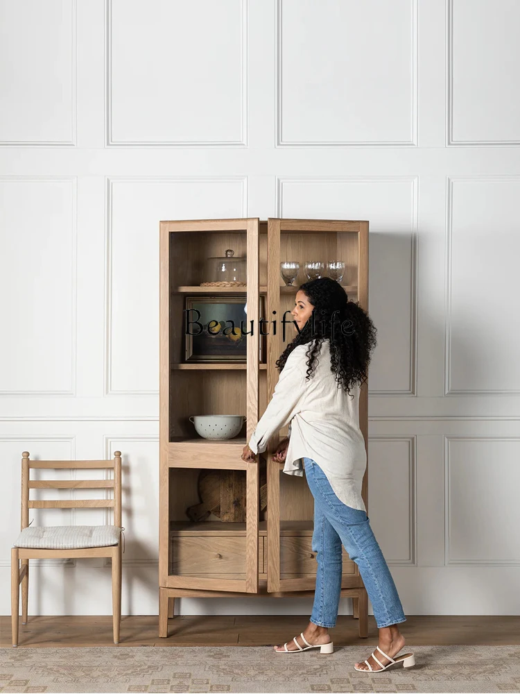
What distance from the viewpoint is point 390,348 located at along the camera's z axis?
323cm

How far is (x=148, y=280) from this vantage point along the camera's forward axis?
10.6 ft

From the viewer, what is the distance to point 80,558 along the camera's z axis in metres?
2.96

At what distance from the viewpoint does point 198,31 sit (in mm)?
3221

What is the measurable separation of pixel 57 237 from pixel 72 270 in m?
0.18

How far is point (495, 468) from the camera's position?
3223 mm

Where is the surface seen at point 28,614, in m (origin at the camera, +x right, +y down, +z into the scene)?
(-1.13, 1.30, 3.17)

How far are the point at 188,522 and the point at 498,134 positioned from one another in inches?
94.8

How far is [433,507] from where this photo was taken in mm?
3219

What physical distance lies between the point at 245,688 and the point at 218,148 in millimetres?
2391

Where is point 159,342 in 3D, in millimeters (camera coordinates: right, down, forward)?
(-447, -20, 2904)

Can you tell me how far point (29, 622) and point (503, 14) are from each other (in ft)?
12.2

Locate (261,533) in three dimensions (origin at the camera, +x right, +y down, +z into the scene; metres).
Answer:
(0.01, 0.82, 2.86)

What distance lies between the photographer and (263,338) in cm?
289

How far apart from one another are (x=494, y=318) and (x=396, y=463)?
87 cm

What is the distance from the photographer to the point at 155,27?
322 cm

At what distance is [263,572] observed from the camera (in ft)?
9.39

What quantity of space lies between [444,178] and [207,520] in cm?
201
